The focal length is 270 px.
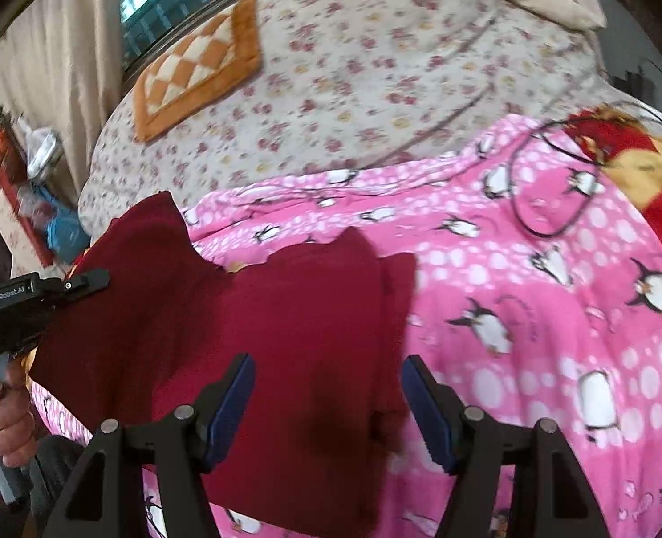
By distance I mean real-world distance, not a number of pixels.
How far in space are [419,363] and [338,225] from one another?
28.1 centimetres

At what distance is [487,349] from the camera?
5.78 inches

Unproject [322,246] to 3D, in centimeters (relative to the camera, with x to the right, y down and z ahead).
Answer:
(-0.8, -2.3, 27.9)

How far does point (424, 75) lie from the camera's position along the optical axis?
1.199 feet

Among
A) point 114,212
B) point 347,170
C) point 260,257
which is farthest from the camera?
point 114,212

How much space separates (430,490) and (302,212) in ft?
1.32

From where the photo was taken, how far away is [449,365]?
150 millimetres

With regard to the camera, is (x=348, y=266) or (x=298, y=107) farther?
(x=298, y=107)

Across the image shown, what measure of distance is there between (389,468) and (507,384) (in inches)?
3.32

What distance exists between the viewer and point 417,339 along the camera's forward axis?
0.18m

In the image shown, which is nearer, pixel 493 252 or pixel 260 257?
pixel 493 252

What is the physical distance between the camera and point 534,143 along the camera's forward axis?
0.25 m

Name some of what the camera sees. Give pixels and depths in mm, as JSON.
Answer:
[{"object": "pink penguin blanket", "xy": [537, 317], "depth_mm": 149}, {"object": "floral bed", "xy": [382, 72], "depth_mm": 387}]

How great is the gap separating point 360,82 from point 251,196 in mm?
284

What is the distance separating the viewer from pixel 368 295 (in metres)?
0.20

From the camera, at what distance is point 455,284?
0.659 feet

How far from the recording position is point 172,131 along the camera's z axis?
512 mm

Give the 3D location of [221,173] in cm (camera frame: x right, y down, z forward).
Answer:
(-22.0, -19.8, 50.0)
